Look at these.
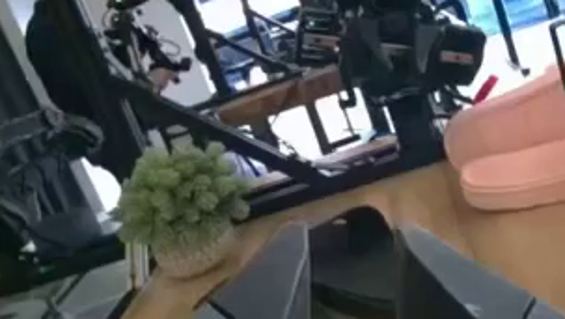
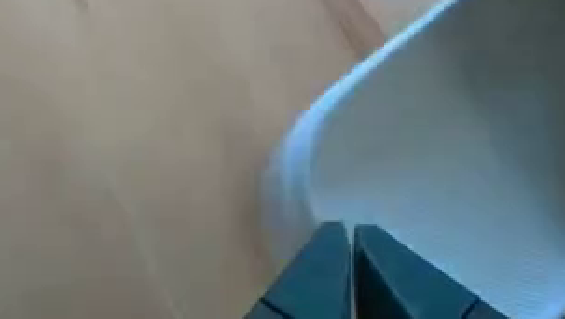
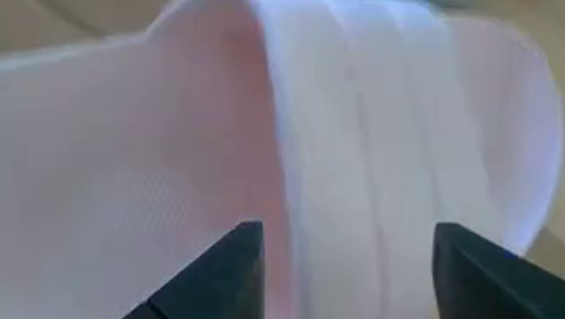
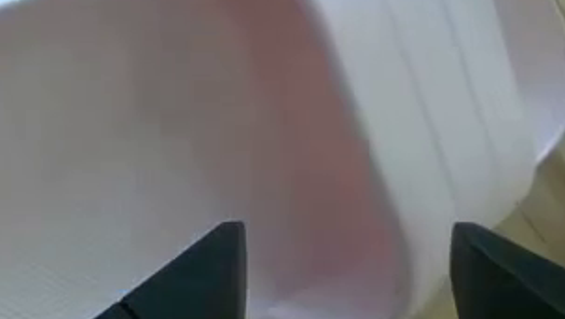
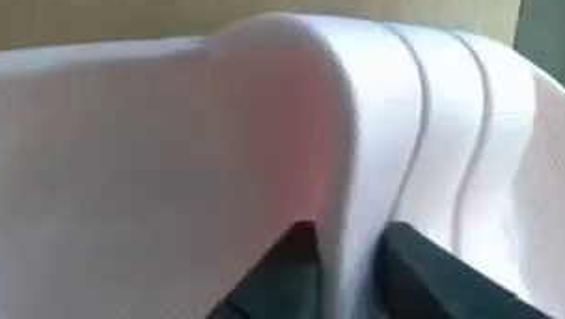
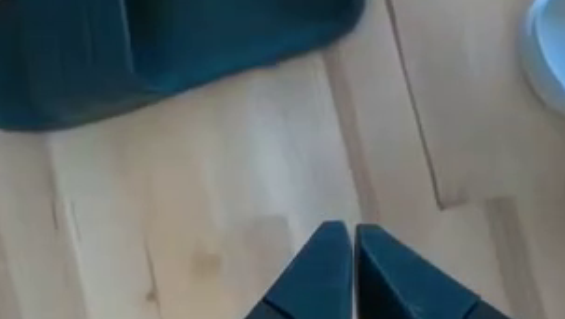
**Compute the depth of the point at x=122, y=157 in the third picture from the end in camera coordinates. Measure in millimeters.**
approx. 153 millimeters

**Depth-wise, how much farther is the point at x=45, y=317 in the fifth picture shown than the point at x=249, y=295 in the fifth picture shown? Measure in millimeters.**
approx. 44 millimeters

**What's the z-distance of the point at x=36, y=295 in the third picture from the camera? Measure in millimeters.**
approx. 141 millimeters

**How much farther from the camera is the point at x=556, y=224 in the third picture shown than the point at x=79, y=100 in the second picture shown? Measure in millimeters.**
74 millimeters

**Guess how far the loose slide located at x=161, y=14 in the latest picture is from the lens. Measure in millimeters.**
approx. 344 millimeters

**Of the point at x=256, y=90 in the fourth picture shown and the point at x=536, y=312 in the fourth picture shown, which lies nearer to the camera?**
the point at x=536, y=312 in the fourth picture shown

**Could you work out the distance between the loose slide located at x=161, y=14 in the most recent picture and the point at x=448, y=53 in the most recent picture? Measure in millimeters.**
approx. 166 millimeters

